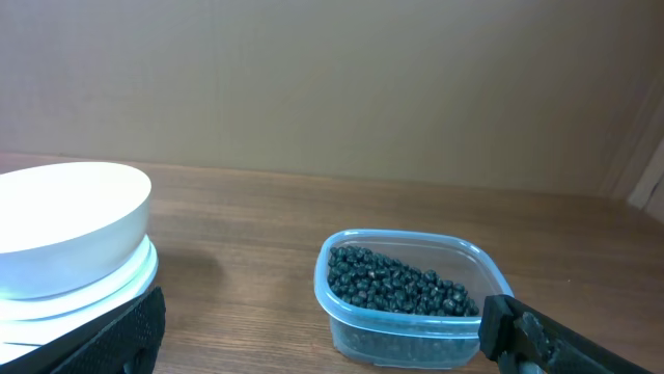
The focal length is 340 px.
is the bowl @ (75, 204) left of the jaws
Yep

how far in front of the tool tip is the bowl @ (75, 204), along the approach
Around 255 millimeters to go.

